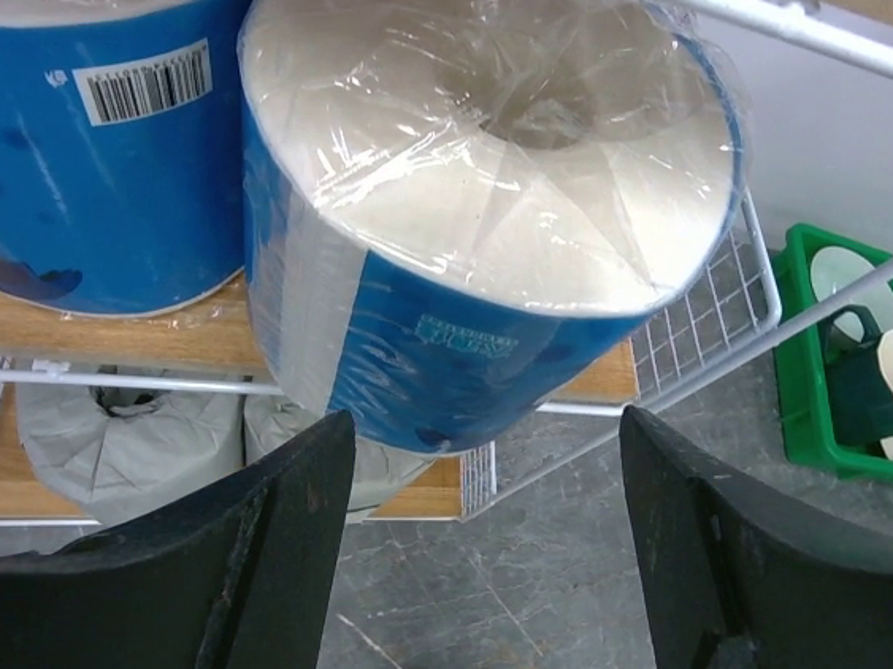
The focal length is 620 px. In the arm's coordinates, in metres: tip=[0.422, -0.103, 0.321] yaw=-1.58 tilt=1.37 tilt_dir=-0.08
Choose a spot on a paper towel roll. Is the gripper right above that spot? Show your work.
Paper towel roll: pixel (124, 452)
Spot straight below the gripper: (487, 425)
Gap right in the picture ≈ -0.117 m
Gap up in the picture ≈ 0.036 m, ignoring height (the point only appears below the landing spot because of the viewpoint)
Picture right, in the arm's axes = (cos(yaw), sin(yaw)) = (cos(-1.58), sin(-1.58)) = (-0.009, -1.000)
Picture up, in the arm's axes = (-sin(yaw), cos(yaw)) = (1.000, -0.009)
Move = gap right * picture right + gap up * picture up = -0.117 * (-0.009, -1.000) + 0.036 * (1.000, -0.009) = (0.037, 0.117) m
Target = tip + move = (0.422, -0.103) + (0.037, 0.117) = (0.459, 0.014) m
Length of the move = sqrt(0.037^2 + 0.117^2) = 0.123 m
Lined up (within 0.02 m)? 0.123 >= 0.02, so no
